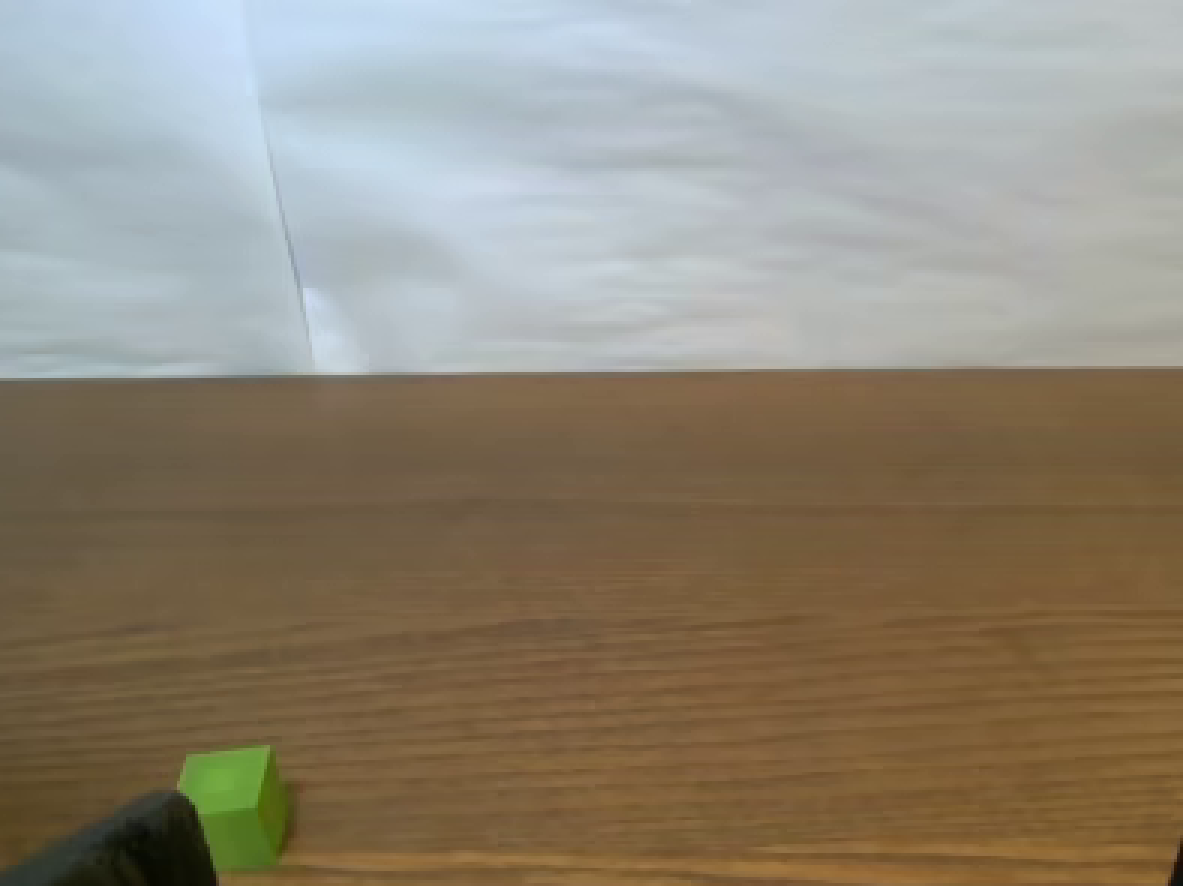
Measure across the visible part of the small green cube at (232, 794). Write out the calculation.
Real span ~ 3.5 cm
Endpoints: (227, 753), (243, 866)
Span in pixels = sqrt((243 - 227)**2 + (866 - 753)**2) = 114 px
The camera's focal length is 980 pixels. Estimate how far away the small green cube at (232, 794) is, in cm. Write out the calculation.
Distance from the camera = focal length * real span / span in pixels = 980 * 3.5 / 114 = 30.1 cm
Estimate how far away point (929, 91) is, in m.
0.537
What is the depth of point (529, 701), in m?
0.369
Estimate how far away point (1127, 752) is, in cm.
34.5
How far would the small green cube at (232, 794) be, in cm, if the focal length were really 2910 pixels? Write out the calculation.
Distance from the camera = focal length * real span / span in pixels = 2910 * 3.5 / 114 = 89.3 cm
